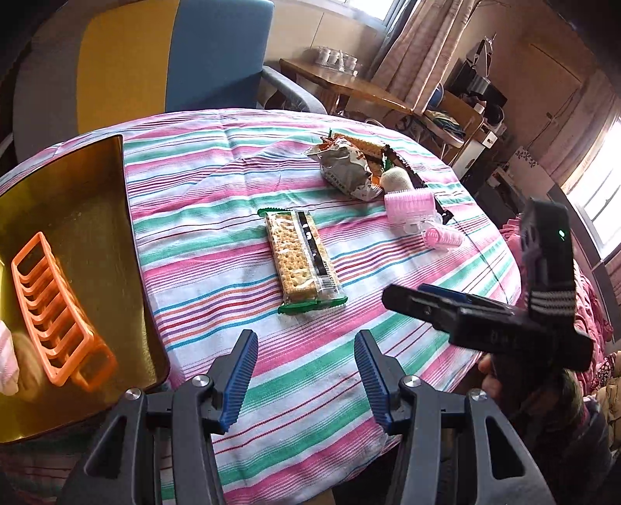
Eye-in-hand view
How far away from the viewer does point 115,157 sit? Answer: 192 mm from the camera.
camera to the striped cloth seen at 217,194 distance pls Answer: 241 mm or so.
At which pixel can you see a cracker packet, and how far away, in mm? Answer: 300,260, 199 mm
the depth at point 297,301? Answer: Maybe 185 mm.
